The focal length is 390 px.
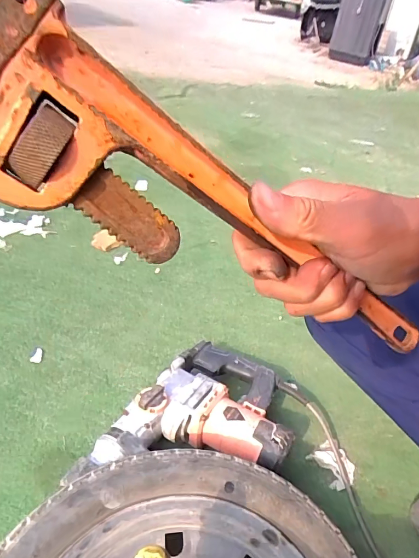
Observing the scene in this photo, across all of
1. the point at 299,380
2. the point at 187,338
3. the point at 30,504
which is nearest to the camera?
the point at 30,504

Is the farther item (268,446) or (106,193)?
(268,446)

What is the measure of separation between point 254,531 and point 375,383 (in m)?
0.241

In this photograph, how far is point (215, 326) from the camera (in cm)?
84.7

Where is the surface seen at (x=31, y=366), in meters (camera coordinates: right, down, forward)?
(-0.330, 0.172, 0.725)

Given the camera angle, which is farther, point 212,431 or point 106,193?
point 212,431

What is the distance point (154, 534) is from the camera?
41.5cm

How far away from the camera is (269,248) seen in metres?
0.236

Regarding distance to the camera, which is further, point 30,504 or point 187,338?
point 187,338

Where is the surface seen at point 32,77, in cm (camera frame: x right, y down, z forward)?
(-7.1, -7.8, 17.9)

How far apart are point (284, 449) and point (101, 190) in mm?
458

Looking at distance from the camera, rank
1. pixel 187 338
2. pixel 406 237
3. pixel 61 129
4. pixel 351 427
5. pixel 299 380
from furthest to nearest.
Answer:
pixel 187 338 > pixel 299 380 > pixel 351 427 > pixel 406 237 > pixel 61 129

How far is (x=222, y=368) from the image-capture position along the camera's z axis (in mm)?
688

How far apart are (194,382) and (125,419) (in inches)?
4.72

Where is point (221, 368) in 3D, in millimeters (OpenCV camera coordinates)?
(23, 169, 687)

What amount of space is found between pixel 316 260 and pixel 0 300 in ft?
2.721

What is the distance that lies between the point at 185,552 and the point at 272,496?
0.125m

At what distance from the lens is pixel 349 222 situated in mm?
210

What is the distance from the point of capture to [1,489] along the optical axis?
51.5 centimetres

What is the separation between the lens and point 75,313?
0.853 metres

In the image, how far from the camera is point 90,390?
0.687 m

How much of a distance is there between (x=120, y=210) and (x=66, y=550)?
36.6 centimetres

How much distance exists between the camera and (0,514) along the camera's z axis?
1.594 feet
